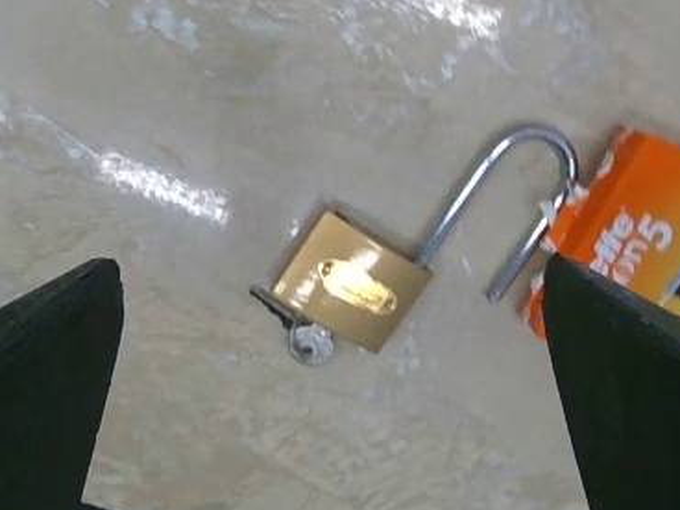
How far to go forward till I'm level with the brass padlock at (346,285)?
Around 8.6 centimetres to go.
